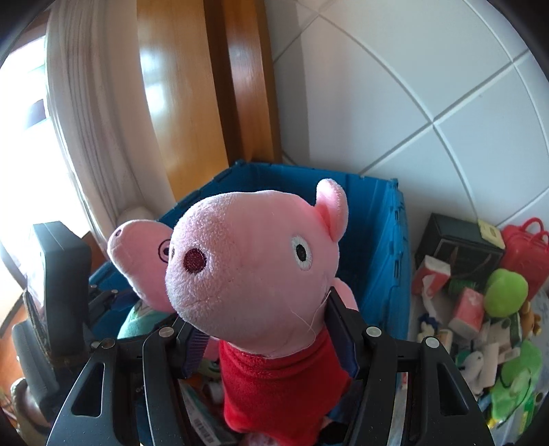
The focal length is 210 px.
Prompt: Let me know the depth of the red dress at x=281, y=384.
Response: 9.1 cm or so.

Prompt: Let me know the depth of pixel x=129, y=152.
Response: 98.0 cm or so.

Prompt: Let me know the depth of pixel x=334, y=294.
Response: 10.1 cm or so.

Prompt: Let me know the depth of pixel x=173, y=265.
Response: 6.9 cm or so.

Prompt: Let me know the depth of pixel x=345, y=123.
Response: 49.4 cm or so.

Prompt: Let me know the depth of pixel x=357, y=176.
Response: 43.5 cm or so.

